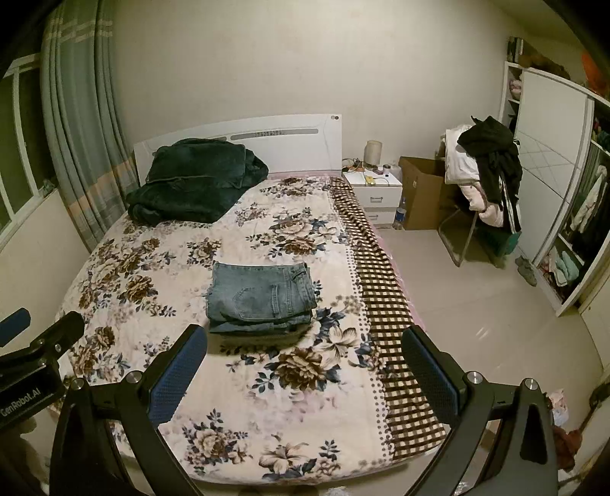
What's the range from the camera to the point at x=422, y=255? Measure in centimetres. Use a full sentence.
The estimated depth of the point at x=422, y=255 from the camera is 194.6 centimetres.

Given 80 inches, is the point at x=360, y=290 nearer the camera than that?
Yes.

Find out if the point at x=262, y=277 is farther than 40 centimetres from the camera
Yes.

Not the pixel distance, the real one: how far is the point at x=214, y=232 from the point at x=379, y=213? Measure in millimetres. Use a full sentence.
The point at x=214, y=232 and the point at x=379, y=213 are 1487 millimetres apart.

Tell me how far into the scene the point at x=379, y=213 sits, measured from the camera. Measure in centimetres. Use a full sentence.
The range from the camera to the point at x=379, y=213 is 210.0 centimetres.

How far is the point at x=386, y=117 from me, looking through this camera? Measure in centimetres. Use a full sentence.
The camera is separated from the point at x=386, y=117 by 177.3 centimetres.

